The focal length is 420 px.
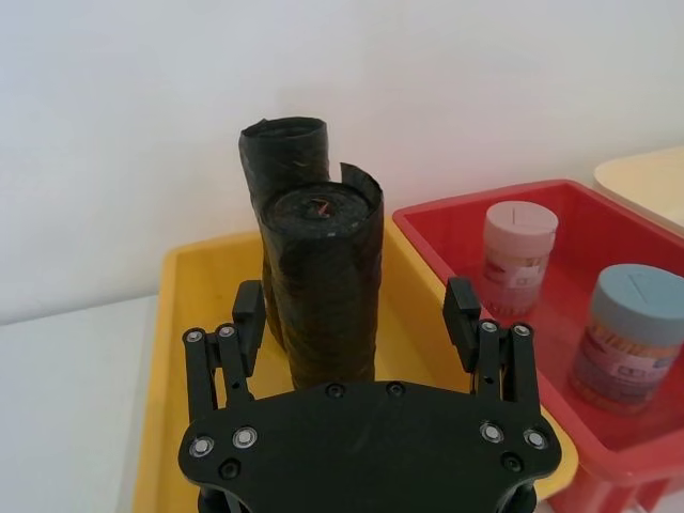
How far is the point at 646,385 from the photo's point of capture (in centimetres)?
24.9

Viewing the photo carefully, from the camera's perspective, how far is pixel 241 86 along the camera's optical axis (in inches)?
13.30

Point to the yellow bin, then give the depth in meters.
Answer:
(172, 354), 0.253 meters

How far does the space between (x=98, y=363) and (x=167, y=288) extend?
10.2 cm

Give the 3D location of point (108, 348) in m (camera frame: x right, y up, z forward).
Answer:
(-0.197, -0.077, 0.354)

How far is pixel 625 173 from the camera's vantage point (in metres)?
0.421

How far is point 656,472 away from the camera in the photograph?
6.65 inches

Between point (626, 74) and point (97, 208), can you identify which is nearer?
point (97, 208)

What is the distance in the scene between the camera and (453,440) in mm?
102

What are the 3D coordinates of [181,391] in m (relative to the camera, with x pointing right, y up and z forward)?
(-0.093, -0.078, 0.245)

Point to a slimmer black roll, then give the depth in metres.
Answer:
(280, 150), 0.224 metres

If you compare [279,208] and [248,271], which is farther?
[248,271]

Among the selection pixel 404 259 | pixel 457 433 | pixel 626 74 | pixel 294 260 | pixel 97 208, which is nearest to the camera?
pixel 457 433

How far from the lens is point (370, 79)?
1.170 feet

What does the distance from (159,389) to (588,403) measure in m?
0.266

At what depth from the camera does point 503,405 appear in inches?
4.40

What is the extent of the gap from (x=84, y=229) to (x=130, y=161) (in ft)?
0.257

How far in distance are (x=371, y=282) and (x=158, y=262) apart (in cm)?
30.0

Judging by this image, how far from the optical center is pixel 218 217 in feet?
1.290

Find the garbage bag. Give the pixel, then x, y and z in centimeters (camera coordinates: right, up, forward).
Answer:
[322,282], at (-0.7, -0.9, 15.6)
